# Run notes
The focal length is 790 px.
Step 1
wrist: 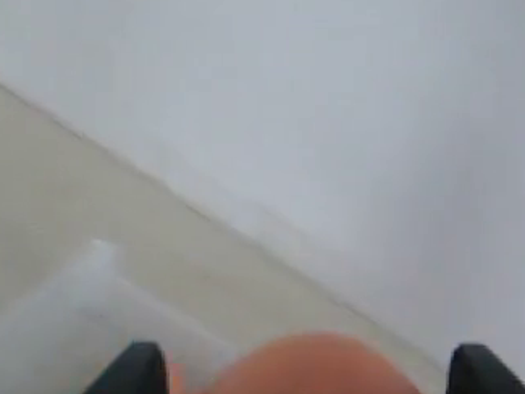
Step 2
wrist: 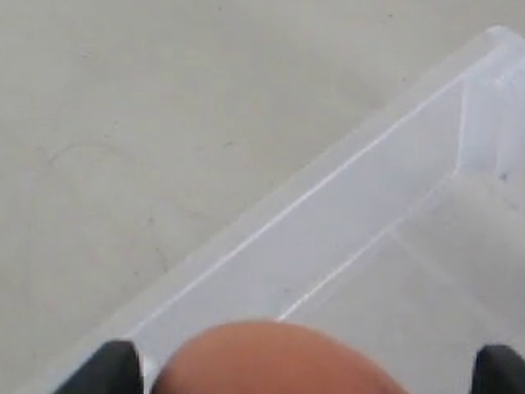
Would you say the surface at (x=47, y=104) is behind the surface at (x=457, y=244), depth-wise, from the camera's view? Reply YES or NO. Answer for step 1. YES
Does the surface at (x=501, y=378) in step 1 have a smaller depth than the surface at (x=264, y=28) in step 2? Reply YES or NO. YES
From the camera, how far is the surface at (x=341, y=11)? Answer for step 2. 379 mm
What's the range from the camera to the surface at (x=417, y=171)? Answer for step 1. 529 mm
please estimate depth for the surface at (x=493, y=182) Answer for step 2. 309 mm
